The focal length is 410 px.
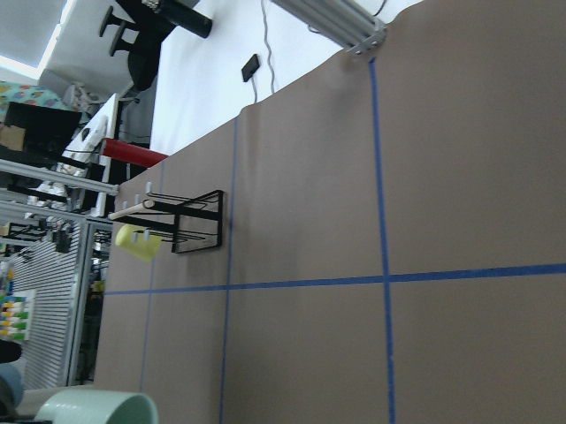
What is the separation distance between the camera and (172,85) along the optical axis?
1591mm

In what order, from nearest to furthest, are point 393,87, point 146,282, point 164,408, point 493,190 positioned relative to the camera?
point 493,190 < point 393,87 < point 164,408 < point 146,282

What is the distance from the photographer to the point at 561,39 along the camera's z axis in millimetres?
449

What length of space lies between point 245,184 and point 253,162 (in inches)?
1.94

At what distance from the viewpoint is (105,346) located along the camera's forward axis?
1.361 meters

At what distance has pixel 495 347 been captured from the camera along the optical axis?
44.2cm

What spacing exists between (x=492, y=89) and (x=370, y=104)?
191mm

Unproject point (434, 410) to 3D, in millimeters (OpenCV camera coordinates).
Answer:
(179, 236, 481)

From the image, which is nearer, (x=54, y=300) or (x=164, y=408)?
(x=164, y=408)

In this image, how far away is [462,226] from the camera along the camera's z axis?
49.6 centimetres

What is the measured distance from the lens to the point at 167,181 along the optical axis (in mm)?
1212

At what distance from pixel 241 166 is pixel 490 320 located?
59.9 cm

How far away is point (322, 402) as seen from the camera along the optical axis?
612 mm

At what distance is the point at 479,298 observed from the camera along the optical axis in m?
0.465

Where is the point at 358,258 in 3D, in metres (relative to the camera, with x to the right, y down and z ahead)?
(0.112, 0.072, 0.609)

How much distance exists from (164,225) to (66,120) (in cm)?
140.0

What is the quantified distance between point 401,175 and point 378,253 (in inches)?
4.57

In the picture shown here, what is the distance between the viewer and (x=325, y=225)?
2.211 feet

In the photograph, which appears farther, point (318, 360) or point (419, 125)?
point (318, 360)

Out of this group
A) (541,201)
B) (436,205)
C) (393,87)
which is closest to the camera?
(541,201)

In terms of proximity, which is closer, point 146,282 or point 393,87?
point 393,87

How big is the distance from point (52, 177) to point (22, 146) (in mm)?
851

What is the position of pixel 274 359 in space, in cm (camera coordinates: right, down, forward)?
(-1.5, 26.1, 71.1)
